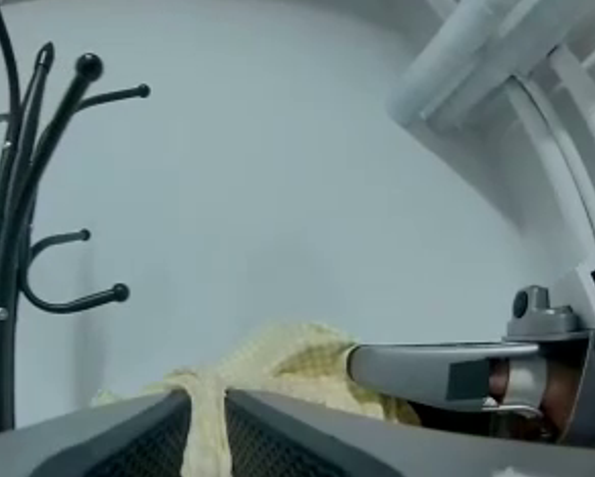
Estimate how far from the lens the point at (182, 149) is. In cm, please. That's 76.8 centimetres.
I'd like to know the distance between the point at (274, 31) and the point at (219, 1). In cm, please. Best guess: 29.5 centimetres.
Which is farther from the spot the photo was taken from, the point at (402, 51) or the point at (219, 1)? The point at (402, 51) lies farther out.
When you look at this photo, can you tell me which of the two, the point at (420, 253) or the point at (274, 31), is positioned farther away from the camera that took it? The more distant is the point at (274, 31).
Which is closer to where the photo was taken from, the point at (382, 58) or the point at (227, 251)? The point at (227, 251).
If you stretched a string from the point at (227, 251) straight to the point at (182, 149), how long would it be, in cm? Roughly 31.5 centimetres.
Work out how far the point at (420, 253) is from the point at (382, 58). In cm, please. Close to 92.2 centimetres.
